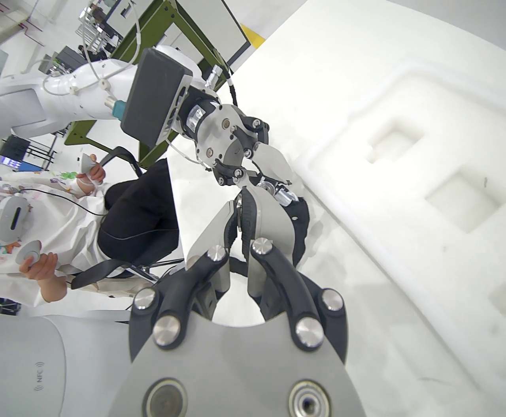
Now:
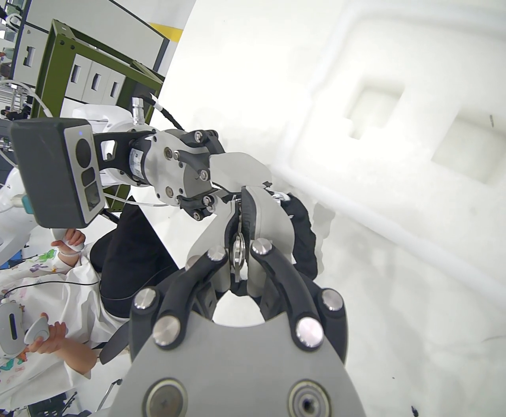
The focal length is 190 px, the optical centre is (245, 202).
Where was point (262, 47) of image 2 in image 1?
[325, 72]
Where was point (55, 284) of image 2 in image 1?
[67, 201]
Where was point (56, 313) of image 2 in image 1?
[55, 226]
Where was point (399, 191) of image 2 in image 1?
[389, 214]
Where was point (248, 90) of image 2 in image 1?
[300, 101]
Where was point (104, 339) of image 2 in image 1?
[82, 268]
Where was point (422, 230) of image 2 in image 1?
[397, 252]
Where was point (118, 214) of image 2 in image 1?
[144, 170]
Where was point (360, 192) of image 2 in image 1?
[358, 205]
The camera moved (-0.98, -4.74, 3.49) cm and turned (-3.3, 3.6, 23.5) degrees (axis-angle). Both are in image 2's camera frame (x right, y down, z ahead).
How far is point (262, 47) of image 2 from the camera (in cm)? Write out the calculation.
Match in image 1: (325, 72)
Lens distortion: too large to triangulate
Depth ≈ 27.6 cm
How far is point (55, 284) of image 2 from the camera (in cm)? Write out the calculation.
Match in image 1: (67, 201)
Lens distortion: too large to triangulate
Depth ≈ 61.0 cm
